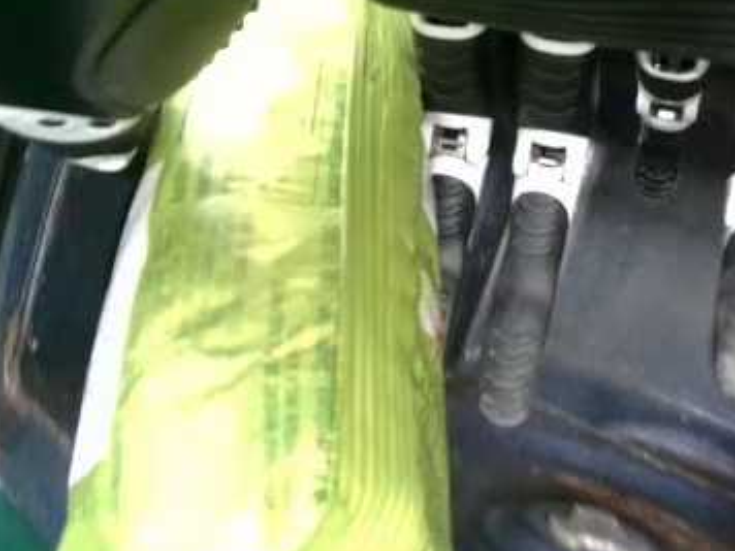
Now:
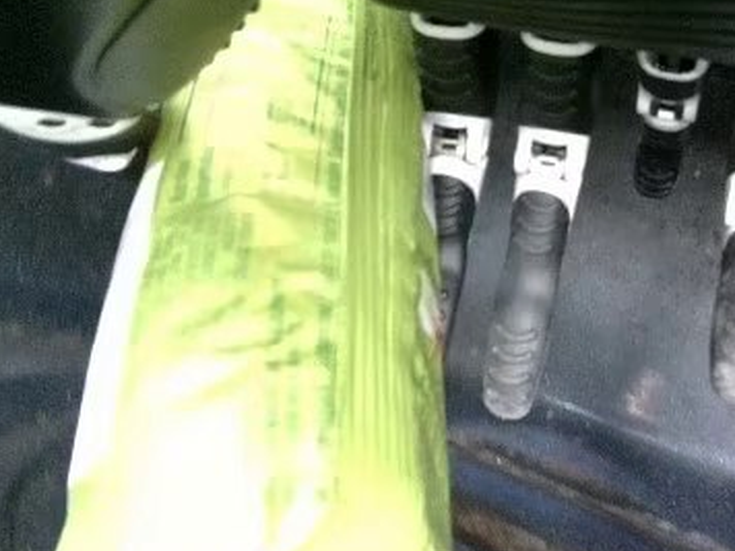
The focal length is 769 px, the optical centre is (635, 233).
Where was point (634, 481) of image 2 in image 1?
out of view
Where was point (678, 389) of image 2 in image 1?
out of view
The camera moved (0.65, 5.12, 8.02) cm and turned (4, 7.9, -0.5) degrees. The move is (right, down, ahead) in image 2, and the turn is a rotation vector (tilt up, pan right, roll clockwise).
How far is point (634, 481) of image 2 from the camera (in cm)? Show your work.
In image 1: out of view, so can't triangulate
Estimated depth ≈ 30.6 cm
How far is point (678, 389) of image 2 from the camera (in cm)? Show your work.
In image 1: out of view, so can't triangulate
Estimated depth ≈ 32.1 cm
